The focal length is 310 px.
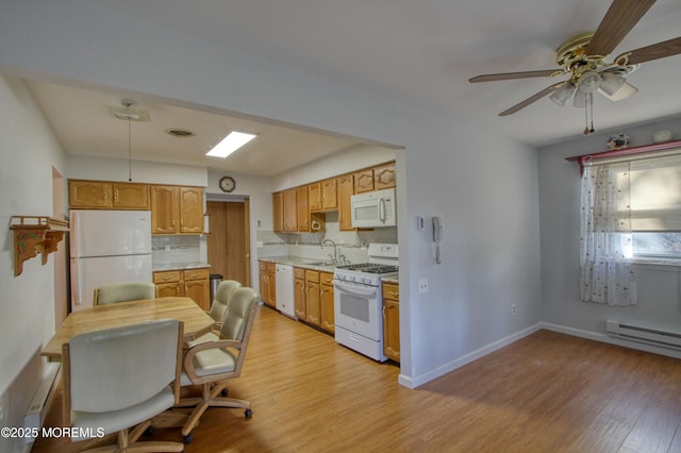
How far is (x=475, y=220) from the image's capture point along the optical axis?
11.1 feet

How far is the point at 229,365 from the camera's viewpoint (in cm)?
227

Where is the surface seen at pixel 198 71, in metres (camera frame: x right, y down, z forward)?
(-0.79, -0.87, 1.75)

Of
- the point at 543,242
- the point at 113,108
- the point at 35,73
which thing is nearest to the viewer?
the point at 35,73

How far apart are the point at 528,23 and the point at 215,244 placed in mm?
5993

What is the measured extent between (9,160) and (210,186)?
370 cm

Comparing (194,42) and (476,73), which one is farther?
(476,73)

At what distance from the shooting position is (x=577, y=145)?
3.92m

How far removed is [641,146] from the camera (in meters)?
3.38

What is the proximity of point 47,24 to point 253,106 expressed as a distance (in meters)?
0.94

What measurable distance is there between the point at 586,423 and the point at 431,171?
7.43 ft

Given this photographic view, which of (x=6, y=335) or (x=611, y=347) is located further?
(x=611, y=347)

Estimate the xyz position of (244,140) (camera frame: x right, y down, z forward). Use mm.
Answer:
(-1112, -989, 3611)

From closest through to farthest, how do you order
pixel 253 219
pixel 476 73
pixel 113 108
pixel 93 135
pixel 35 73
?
pixel 35 73
pixel 476 73
pixel 113 108
pixel 93 135
pixel 253 219

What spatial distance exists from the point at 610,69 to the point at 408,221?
5.31ft

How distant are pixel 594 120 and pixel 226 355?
13.7ft

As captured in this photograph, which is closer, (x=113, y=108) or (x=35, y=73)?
(x=35, y=73)

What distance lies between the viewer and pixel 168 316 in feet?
8.20

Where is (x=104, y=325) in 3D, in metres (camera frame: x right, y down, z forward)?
(-1.70, 0.72, 2.26)

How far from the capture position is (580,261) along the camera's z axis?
3893 mm

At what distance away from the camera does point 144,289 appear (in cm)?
328

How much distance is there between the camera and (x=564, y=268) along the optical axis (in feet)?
13.4

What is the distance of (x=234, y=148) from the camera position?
3.91 metres
